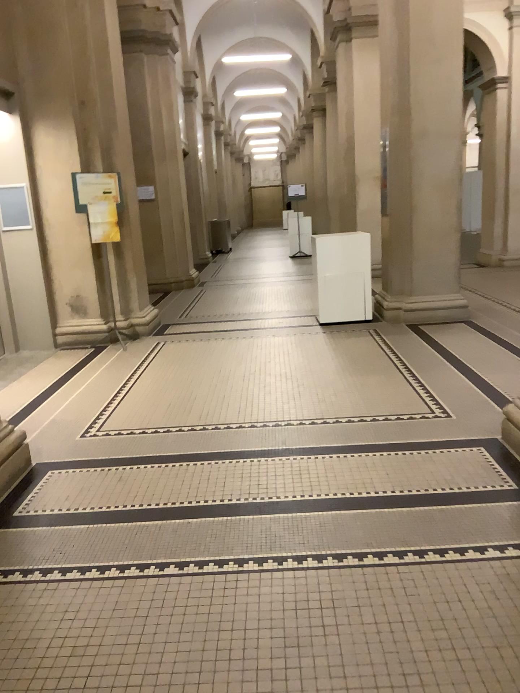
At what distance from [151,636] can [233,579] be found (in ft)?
1.22

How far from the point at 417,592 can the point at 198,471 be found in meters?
1.41

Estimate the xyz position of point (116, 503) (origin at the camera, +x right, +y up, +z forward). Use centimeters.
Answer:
(-70, -77, 283)

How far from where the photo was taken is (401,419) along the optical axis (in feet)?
12.1

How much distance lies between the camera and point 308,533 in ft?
8.09

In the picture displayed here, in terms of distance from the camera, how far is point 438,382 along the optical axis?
435 cm

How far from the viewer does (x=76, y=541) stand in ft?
8.26

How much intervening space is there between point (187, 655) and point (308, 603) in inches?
18.2

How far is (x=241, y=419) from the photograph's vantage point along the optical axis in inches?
153

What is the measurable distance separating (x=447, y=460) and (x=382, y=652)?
1.45 m

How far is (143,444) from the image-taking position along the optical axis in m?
3.57

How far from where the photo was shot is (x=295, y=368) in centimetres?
490

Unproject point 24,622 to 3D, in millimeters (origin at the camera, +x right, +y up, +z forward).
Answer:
(-845, -993, 2072)

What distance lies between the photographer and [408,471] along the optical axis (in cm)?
301

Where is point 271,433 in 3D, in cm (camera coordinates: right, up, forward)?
(6, -55, 362)

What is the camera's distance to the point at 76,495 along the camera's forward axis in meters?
2.95

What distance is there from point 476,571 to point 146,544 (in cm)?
133
